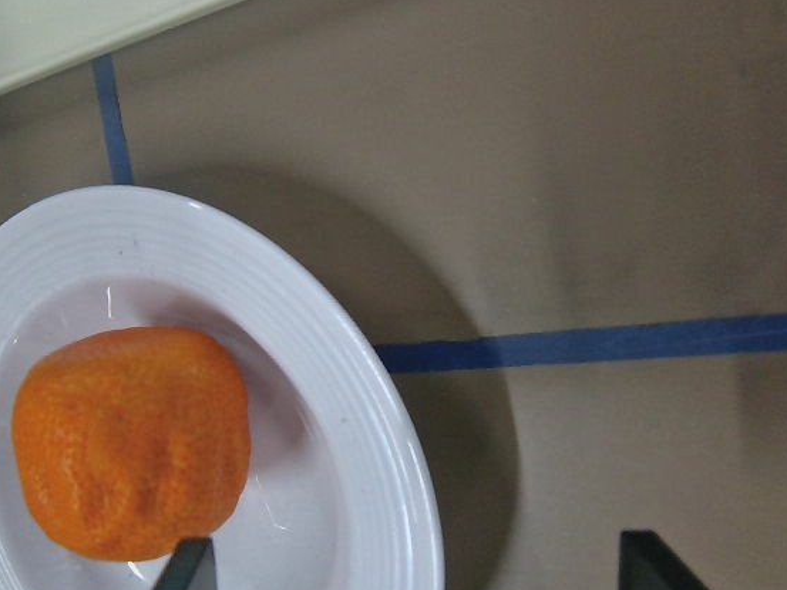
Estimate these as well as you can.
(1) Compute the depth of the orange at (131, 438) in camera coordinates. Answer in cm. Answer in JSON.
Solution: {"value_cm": 18.6}
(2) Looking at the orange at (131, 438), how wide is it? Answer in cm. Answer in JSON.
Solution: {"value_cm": 6.8}
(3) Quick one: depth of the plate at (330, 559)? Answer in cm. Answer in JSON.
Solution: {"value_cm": 22.4}
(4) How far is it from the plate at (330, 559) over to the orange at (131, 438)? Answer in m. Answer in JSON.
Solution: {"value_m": 0.082}
